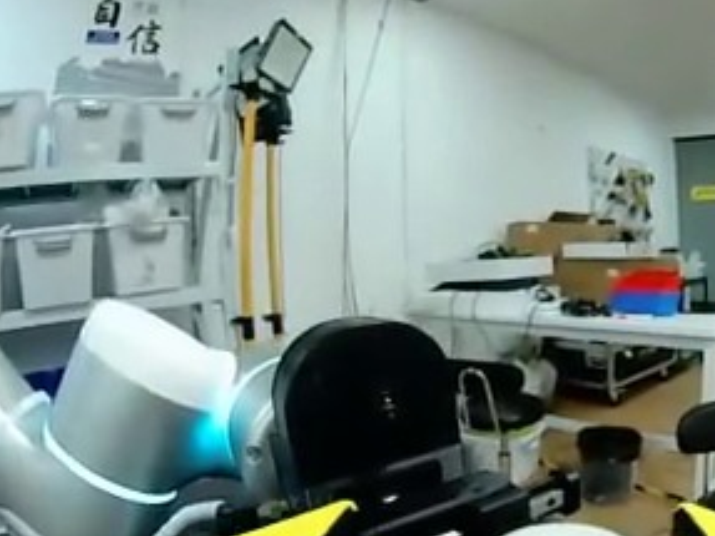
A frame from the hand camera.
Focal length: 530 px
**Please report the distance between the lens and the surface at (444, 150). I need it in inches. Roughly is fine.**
119in

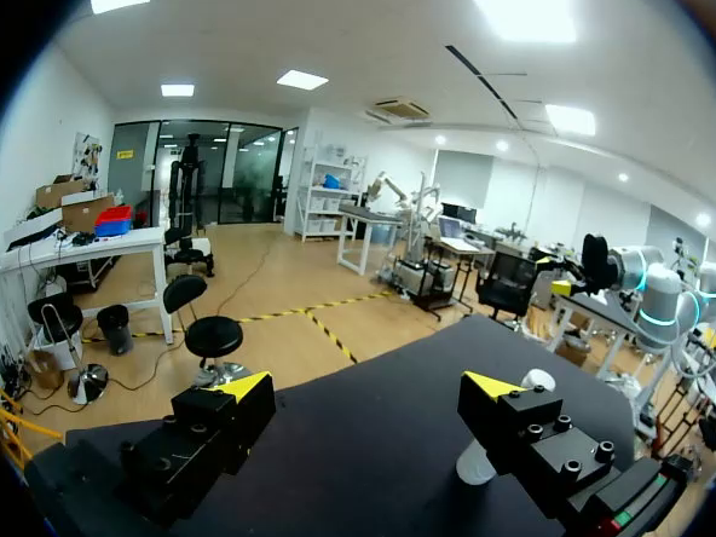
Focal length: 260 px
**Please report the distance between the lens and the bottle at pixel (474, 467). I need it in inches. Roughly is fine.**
9in

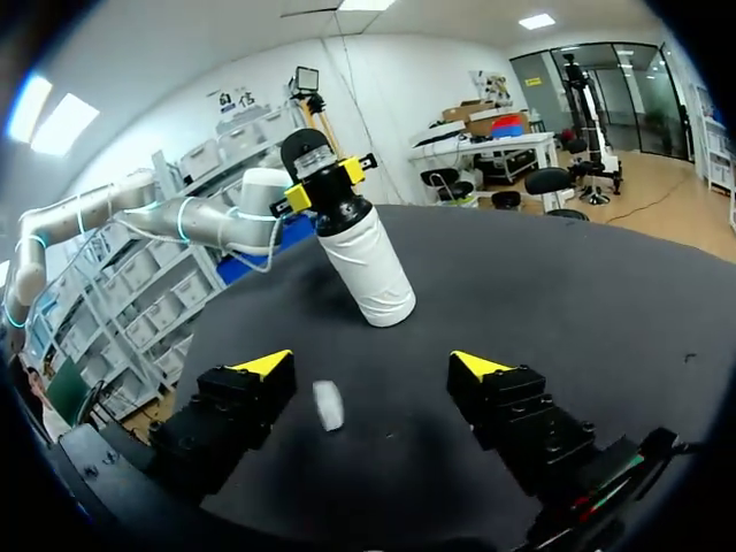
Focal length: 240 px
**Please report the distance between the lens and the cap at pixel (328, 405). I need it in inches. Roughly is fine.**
7in

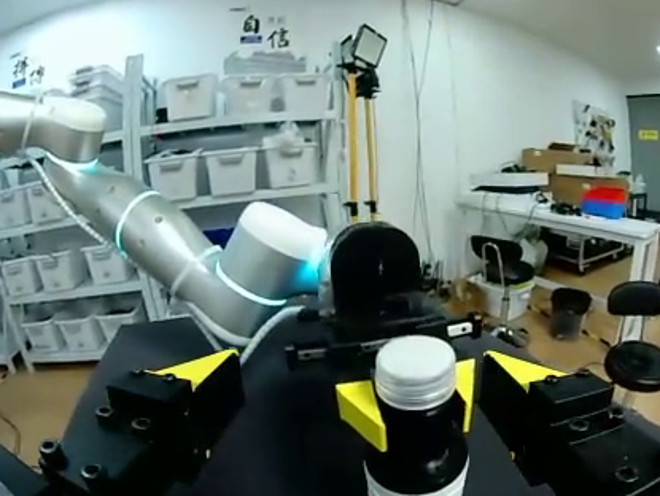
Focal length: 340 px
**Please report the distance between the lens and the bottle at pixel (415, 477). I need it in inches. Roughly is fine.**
6in

